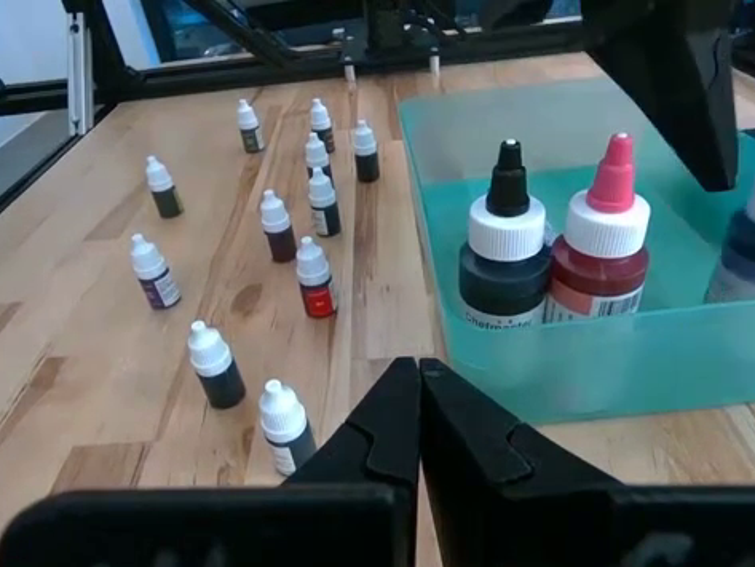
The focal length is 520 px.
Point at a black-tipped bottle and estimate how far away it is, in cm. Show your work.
Location: (503, 253)
Endpoints: (468, 233), (543, 233)
Apparent size = 543 - 468 = 75 px
True size: about 2.7 cm
Distance from the camera = focal length * true size / apparent size = 520 * 2.7 / 75 = 18.7 cm
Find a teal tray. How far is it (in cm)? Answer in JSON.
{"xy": [685, 356], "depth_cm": 20.5}
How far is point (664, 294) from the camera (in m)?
0.29
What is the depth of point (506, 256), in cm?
18.8
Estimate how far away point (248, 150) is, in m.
0.50
